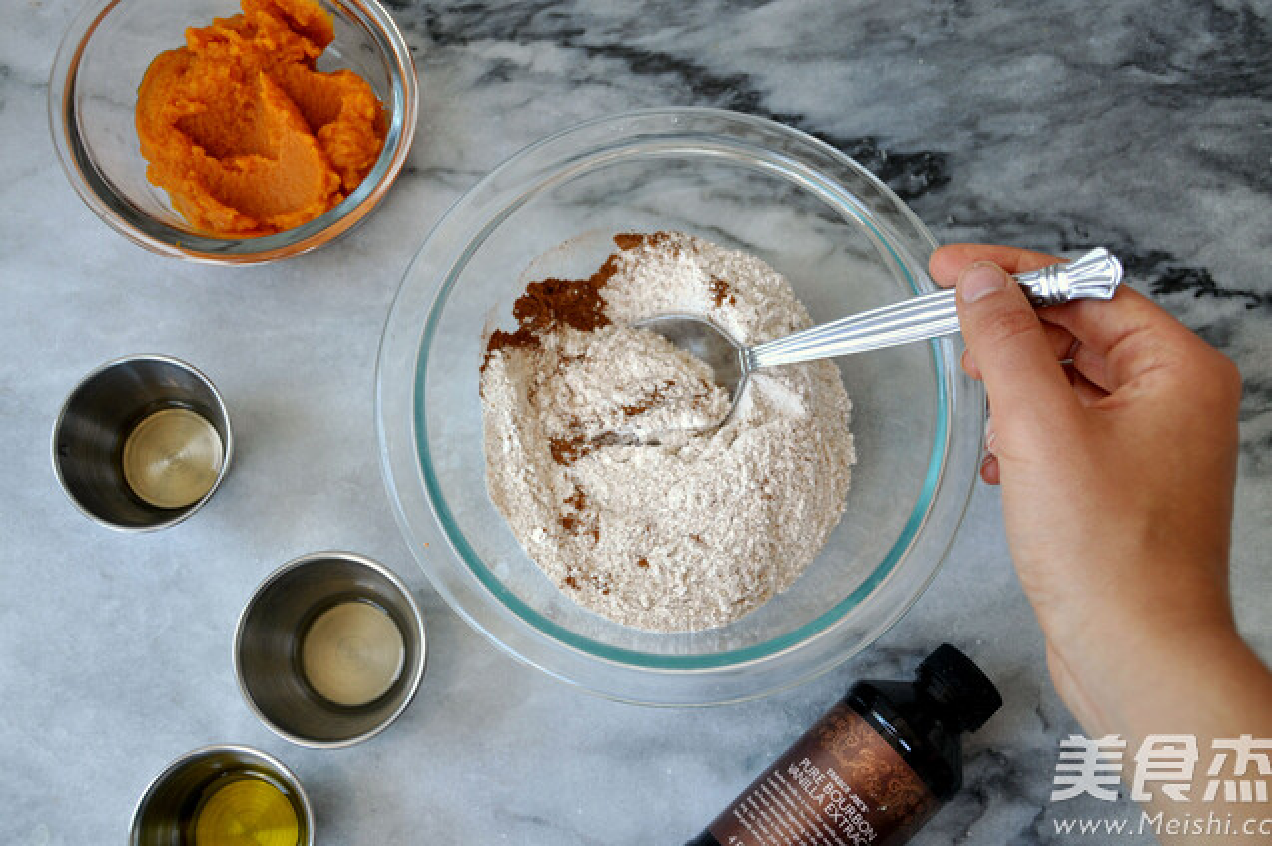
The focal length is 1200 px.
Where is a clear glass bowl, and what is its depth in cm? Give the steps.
Position in the image: (725, 210)
Edges: (456, 204), (917, 593)
Span in the image = sqrt((917 - 456)**2 + (593 - 204)**2) = 603 px
True span ~ 22.8 cm
Distance from the camera = focal length * true span / span in the image = 1200 * 22.8 / 603 = 45.4 cm
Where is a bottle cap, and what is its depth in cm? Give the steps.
Position in the image: (959, 689)
Edges: (929, 655), (985, 719)
Span in the image = sqrt((985 - 929)**2 + (719 - 655)**2) = 85 px
True span ~ 3.0 cm
Distance from the camera = focal length * true span / span in the image = 1200 * 3.0 / 85 = 42.4 cm
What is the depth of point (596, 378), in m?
0.43
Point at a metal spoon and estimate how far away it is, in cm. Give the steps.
Position in the image: (871, 324)
Edges: (636, 324), (1119, 276)
Span in the image = sqrt((1119 - 636)**2 + (324 - 276)**2) = 485 px
True span ~ 15.8 cm
Distance from the camera = focal length * true span / span in the image = 1200 * 15.8 / 485 = 39.1 cm
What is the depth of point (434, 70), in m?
0.48
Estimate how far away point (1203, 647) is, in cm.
35.7
